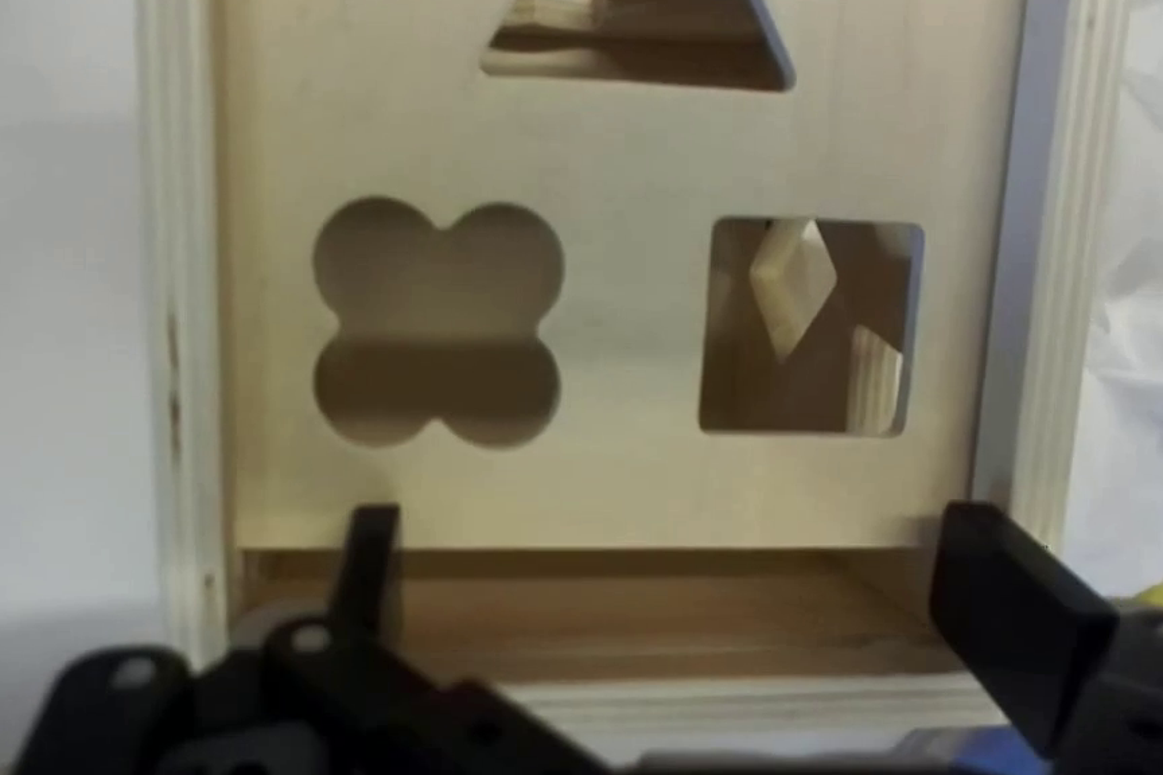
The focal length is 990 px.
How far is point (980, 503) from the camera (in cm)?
15.6
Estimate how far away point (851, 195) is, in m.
0.152
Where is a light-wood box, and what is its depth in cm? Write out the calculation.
Position in the image: (494, 170)
Endpoints: (158, 335), (1084, 335)
Size in the image = 1084 - 158 = 926 px
Actual size ≈ 14.0 cm
Distance from the camera = focal length × actual size / size in the image = 990 × 14.0 / 926 = 15.0 cm
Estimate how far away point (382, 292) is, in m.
0.153
